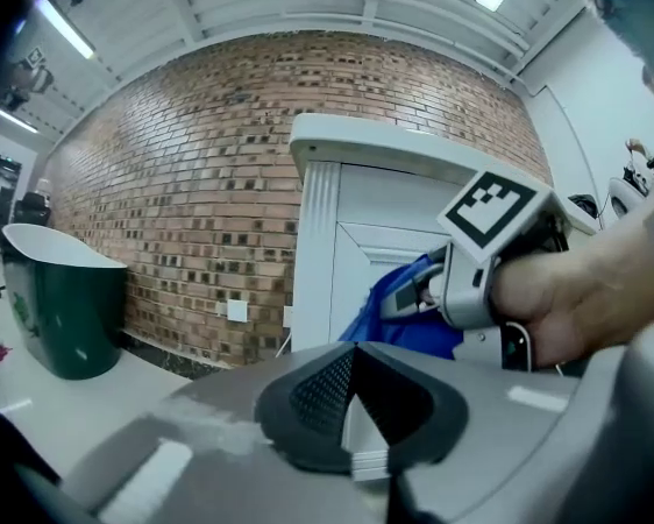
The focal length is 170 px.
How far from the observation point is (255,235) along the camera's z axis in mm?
703

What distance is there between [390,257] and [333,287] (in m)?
0.087

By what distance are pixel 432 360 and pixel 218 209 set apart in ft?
2.894

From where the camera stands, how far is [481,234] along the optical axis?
0.084 metres

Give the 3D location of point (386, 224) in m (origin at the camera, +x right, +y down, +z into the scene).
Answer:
(0.083, -0.053, 0.230)

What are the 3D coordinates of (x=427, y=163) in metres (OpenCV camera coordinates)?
(0.139, -0.139, 0.200)

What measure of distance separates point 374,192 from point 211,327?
841 mm

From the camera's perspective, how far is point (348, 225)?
0.756 ft

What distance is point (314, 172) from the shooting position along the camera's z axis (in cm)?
23.5

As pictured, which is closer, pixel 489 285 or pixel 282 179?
pixel 489 285

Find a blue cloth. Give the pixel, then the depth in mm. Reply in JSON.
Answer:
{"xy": [424, 333], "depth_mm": 138}

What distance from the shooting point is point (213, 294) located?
0.703 metres

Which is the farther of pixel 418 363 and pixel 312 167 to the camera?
pixel 312 167

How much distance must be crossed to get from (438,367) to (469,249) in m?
0.072

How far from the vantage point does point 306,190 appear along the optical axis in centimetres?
23.4

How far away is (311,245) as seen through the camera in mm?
230

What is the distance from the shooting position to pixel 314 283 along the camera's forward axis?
0.228m

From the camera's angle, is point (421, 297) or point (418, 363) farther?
point (421, 297)
